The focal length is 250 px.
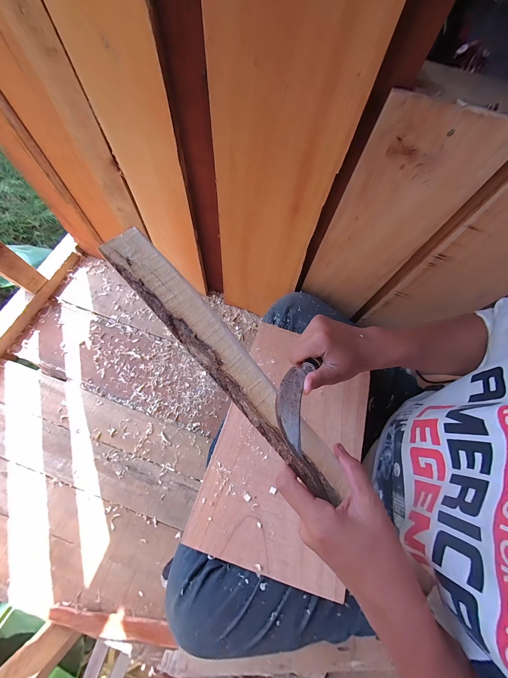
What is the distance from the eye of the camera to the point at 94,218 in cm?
55.5

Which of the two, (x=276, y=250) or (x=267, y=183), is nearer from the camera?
(x=267, y=183)

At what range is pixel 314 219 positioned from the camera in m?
0.368

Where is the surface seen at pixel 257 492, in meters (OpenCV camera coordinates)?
(0.005, 0.206, 0.334)

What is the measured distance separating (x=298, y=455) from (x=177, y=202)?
43.8 centimetres

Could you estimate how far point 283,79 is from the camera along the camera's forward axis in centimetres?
25.3

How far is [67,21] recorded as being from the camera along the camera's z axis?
0.857ft

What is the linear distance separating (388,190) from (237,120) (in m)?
0.201

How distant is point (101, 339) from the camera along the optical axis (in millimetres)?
638

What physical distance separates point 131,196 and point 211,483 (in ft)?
1.648

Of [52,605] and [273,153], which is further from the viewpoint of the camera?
[52,605]

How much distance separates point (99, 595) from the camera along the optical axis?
1.521 ft

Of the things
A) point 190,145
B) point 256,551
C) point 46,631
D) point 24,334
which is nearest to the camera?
point 256,551

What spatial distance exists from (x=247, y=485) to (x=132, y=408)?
36.7 centimetres

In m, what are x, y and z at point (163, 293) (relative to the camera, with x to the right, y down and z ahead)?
(-0.080, -0.040, 0.221)

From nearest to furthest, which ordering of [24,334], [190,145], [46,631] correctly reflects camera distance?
[190,145] → [46,631] → [24,334]

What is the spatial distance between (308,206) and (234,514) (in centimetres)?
42.6

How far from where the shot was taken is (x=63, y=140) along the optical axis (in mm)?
397

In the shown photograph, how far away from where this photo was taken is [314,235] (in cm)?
39.4

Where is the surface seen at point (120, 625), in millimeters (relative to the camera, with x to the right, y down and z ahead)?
(-235, 504, 440)

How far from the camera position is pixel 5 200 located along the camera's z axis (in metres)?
1.943

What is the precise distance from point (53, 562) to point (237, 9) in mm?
839

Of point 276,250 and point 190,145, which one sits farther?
point 276,250
